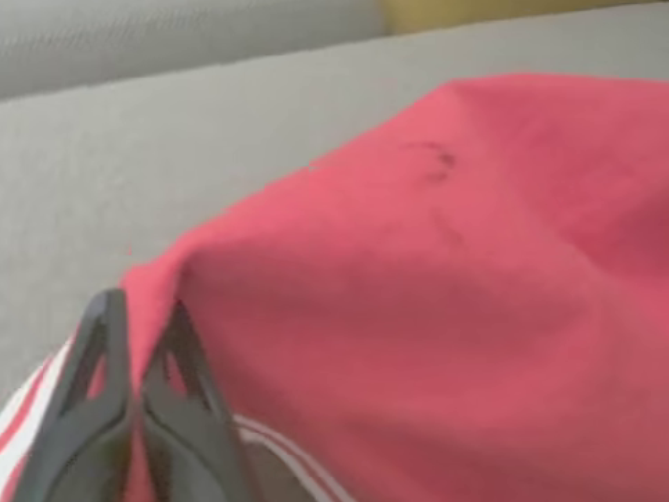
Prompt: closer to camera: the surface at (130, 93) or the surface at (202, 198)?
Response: the surface at (202, 198)

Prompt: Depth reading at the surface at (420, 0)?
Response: 0.713 m

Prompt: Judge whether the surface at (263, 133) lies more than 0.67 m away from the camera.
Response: no

